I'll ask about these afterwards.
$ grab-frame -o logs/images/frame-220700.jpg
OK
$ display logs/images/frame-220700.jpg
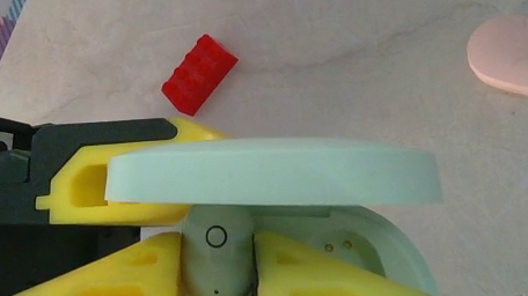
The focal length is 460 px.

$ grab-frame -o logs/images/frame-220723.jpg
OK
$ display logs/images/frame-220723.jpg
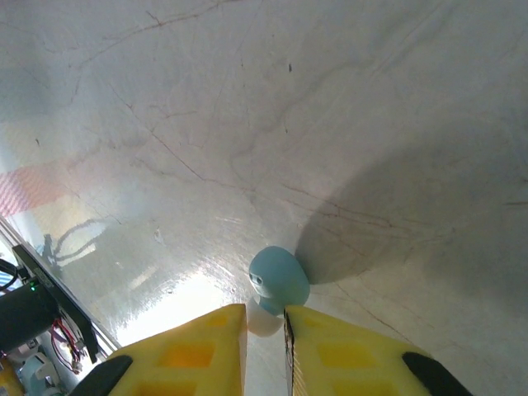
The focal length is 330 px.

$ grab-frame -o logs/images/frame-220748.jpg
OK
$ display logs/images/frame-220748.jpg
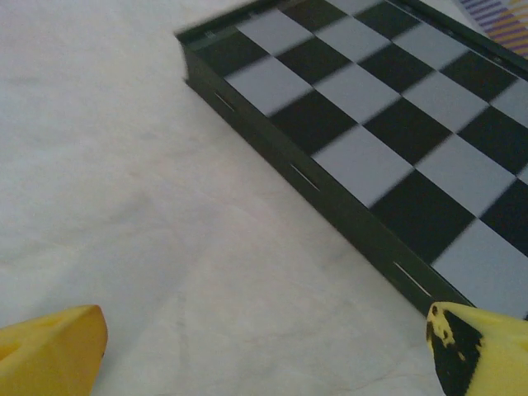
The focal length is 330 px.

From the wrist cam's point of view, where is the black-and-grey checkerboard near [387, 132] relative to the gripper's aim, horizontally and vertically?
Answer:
Move the gripper 7.3 cm to the right and 2.4 cm up.
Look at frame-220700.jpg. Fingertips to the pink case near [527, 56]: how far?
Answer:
23.2 cm from the fingertips.
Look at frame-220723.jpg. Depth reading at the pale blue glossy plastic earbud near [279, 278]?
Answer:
9.6 cm, roughly.
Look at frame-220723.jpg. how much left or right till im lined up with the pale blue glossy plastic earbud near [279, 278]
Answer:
0.4 cm to the right, roughly.
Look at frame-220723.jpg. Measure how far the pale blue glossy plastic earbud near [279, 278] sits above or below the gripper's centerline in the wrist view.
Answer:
Roughly 0.9 cm up.
